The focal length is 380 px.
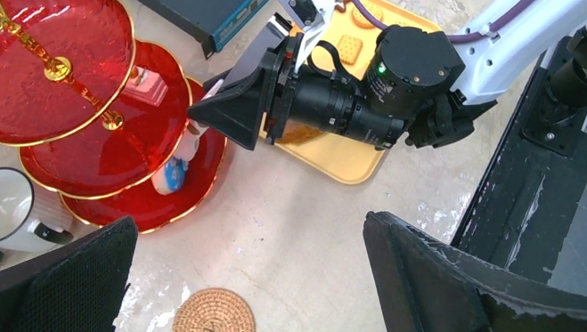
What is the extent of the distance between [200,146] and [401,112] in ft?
0.930

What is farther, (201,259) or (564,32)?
(201,259)

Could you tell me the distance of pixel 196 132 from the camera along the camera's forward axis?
43.4cm

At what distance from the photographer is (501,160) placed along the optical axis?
21.26 inches

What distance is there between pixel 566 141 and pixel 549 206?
100mm

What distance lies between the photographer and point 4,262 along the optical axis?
47.6cm

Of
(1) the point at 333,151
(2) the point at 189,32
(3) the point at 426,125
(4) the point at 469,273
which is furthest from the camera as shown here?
(2) the point at 189,32

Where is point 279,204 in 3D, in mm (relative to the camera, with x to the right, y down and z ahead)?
(-20, 51, 515)

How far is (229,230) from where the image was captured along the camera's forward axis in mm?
503

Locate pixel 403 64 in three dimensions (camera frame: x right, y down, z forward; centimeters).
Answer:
(8.8, -8.2, 30.9)

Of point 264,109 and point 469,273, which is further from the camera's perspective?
point 264,109

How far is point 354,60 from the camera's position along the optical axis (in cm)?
58.5

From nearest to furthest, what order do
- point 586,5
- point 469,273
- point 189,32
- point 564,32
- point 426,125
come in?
1. point 469,273
2. point 586,5
3. point 564,32
4. point 426,125
5. point 189,32

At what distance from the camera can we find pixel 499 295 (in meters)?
0.071

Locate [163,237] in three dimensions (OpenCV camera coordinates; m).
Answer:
(-0.171, 0.093, 0.497)

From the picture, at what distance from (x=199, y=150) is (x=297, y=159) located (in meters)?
0.134

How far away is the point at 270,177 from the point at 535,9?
1.135 ft

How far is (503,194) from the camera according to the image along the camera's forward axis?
1.716 ft

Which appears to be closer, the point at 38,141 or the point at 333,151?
the point at 38,141

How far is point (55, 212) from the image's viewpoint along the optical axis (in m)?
0.445

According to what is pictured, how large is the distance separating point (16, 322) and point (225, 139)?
0.457 m

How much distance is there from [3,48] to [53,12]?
0.171ft

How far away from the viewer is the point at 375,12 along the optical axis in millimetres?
611
